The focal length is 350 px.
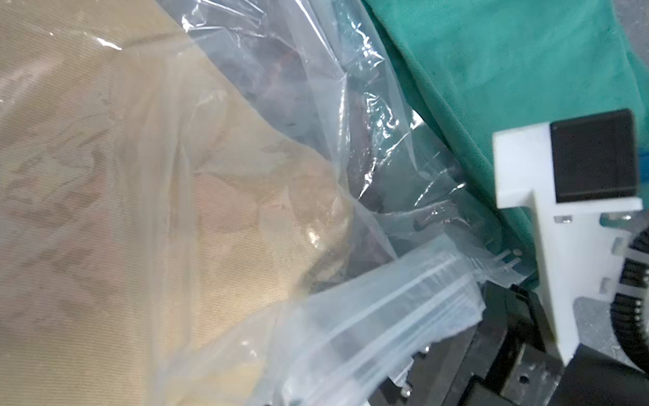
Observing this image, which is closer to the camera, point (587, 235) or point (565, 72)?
point (587, 235)

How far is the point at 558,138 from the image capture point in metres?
0.150

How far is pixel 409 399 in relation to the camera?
0.152 metres

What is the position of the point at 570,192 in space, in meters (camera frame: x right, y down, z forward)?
(0.091, -0.003, 0.147)

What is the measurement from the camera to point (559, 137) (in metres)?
0.150

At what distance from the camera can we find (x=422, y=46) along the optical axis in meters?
0.271

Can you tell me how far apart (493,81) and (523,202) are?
16.9cm

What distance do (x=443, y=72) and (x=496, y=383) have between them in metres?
0.206

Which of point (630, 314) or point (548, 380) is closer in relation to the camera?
point (548, 380)

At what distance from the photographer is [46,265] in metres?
0.161

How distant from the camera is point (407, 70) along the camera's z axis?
0.274 metres

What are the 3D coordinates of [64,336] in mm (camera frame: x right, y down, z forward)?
(-134, 64, 159)

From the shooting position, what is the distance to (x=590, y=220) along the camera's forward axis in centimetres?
15.0

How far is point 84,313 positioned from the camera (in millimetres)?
164

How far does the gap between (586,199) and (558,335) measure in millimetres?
49

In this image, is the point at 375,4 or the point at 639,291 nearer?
the point at 639,291

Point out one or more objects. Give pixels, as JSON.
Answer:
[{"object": "vacuum bag", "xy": [371, 316]}]

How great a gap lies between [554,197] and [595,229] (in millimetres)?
20
